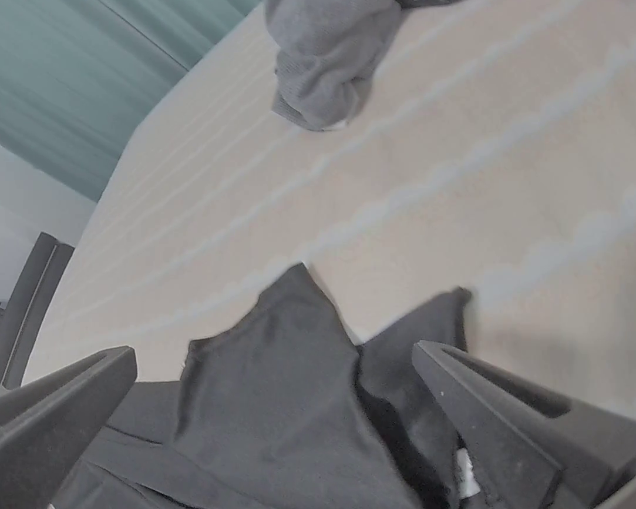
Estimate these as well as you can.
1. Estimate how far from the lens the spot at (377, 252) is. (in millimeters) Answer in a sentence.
Seen from the camera, the spot at (377, 252) lies at a depth of 195 millimeters.
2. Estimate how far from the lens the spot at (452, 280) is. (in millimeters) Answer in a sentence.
The camera sees the spot at (452, 280) at a depth of 160 millimeters.
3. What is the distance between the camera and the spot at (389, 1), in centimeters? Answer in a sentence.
The distance from the camera to the spot at (389, 1) is 24.9 centimeters.
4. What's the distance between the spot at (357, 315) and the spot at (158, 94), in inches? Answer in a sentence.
From the spot at (357, 315) to the spot at (158, 94) it is 71.8 inches.
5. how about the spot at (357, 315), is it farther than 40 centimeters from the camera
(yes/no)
No
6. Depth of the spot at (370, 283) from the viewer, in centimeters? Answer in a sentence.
The z-distance from the camera to the spot at (370, 283) is 19.0 centimeters.
